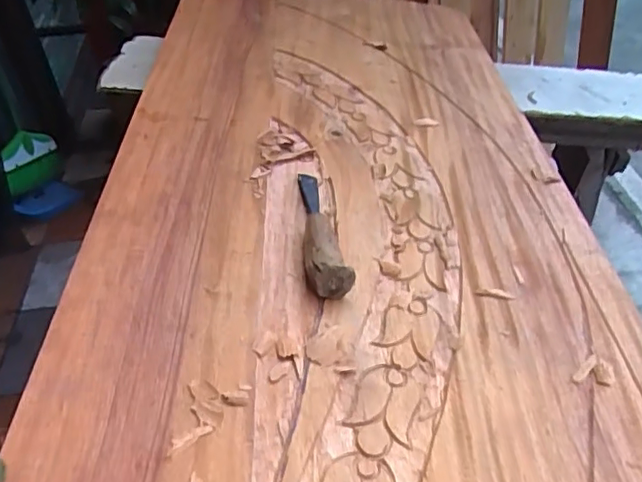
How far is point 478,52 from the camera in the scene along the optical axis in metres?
1.064

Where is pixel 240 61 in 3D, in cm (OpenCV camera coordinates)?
(-13.4, -30.0, 95.7)

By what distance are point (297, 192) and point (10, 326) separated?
1327 millimetres

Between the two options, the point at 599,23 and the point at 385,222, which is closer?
the point at 385,222

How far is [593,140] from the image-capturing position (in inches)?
42.69

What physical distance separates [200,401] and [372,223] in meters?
0.299

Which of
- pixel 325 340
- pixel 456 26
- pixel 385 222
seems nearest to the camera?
pixel 325 340

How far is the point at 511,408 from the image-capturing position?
1.663 feet

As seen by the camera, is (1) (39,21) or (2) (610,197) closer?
(1) (39,21)

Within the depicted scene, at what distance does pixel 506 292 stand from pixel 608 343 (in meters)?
0.109

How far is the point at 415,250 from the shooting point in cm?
64.7

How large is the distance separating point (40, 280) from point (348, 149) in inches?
52.97

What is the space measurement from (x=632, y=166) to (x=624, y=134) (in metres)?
1.536

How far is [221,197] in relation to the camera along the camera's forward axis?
0.666 m

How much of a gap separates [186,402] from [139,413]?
0.037 meters

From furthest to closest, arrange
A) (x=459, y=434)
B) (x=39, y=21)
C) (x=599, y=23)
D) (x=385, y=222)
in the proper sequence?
(x=39, y=21) → (x=599, y=23) → (x=385, y=222) → (x=459, y=434)

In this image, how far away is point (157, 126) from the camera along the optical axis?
0.762 m

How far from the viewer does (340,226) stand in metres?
0.662

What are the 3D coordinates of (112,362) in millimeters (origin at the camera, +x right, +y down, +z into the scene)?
(-178, 104, 488)

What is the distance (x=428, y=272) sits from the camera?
24.41 inches

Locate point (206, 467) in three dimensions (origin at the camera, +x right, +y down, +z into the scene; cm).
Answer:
(-8.6, 17.1, 43.2)

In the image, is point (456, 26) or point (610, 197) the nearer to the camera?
point (456, 26)

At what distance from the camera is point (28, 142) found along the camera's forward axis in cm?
194.2
